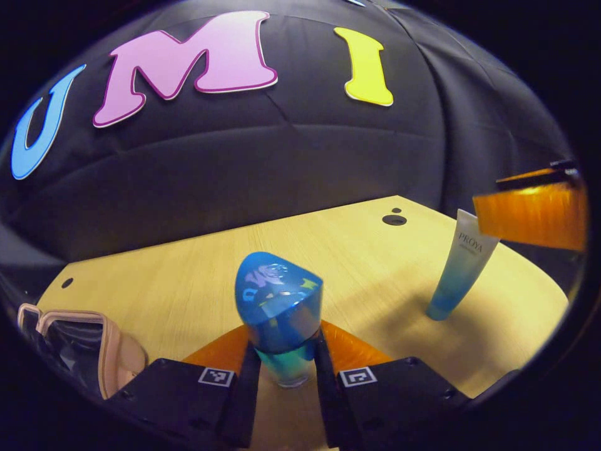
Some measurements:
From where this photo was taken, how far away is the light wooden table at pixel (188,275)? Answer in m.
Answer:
0.284 m
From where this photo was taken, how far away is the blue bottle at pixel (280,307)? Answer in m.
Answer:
0.076 m
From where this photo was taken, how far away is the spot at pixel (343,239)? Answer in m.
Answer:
0.341 m
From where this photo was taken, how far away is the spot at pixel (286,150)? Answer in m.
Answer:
0.360 m
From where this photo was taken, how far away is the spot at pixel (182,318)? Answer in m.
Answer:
0.200 m
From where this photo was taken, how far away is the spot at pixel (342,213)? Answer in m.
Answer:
0.437 m
